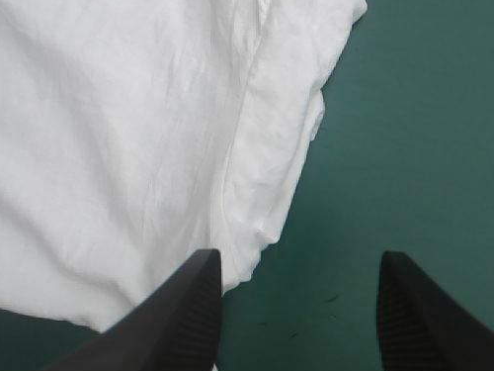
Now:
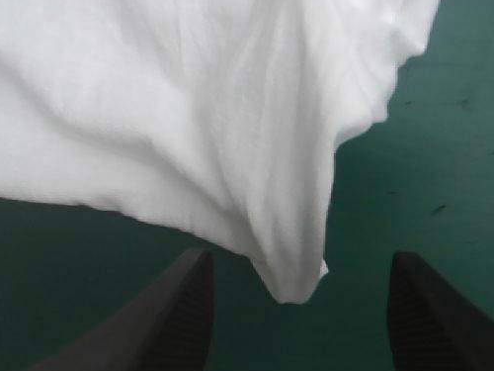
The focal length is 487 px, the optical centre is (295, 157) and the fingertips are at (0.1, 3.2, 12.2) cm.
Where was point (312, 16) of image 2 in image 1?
[213, 223]
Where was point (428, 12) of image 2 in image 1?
[280, 220]
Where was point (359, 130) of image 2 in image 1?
[233, 285]
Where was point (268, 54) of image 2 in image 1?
[189, 239]
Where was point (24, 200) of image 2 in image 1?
[28, 314]
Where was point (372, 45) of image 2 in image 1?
[244, 239]
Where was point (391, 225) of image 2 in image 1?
[263, 345]
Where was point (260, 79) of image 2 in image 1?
[184, 252]
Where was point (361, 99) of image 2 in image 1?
[233, 269]
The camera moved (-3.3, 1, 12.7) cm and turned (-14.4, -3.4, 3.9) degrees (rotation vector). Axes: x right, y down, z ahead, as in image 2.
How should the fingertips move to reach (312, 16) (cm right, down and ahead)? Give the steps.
In image 1: (213, 223)
Lens distortion: small
With the camera's turn undone = (213, 223) rotated by (14.4, 3.4, -3.9) degrees = (243, 104)
Shift in y = 104 - 16 = 88 px
Pixels from centre = 104 - 157 = -53 px
Depth = (focal length · move down - pixels from centre · move ahead) / shift = (487 · 1 - (-53) · 12.7) / 88 = (487 - (-673.1)) / 88 = 1160.1 / 88 = 13.2 cm
Right of the camera = (x - centre x) · depth / focal length = (312 - 295) · 13.2 / 487 = 0.5 cm
Down from the camera = (y - centre y) · depth / focal length = (16 - 157) · 13.2 / 487 = -3.8 cm
From the fingertips = (right, down, depth) - fingertips = (0.5, -3.8, 13.2) - (0.1, 3.2, 12.2) = (0.4, -7.0, 1.0) cm
Between the fingers? no
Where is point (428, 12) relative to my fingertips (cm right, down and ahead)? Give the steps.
In image 1: (280, 220)
Lens distortion: small
With the camera's turn undone = (280, 220) rotated by (14.4, 3.4, -3.9) degrees = (309, 97)
Shift in x = 309 - 428 = -119 px
Pixels from centre = 309 - 295 = 14 px
Depth = (focal length · move right - pixels from centre · move ahead) / shift = (487 · (-3.3) - 14 · 12.7) / (-119) = (-1607.1 - 177.8) / (-119) = -1784.9 / (-119) = 15.0 cm
Right of the camera = (x - centre x) · depth / focal length = (428 - 295) · 15.0 / 487 = 4.1 cm
Down from the camera = (y - centre y) · depth / focal length = (12 - 157) · 15.0 / 487 = -4.5 cm
From the fingertips = (right, down, depth) - fingertips = (4.1, -4.5, 15.0) - (0.1, 3.2, 12.2) = (4.0, -7.7, 2.8) cm
Between the fingers? no
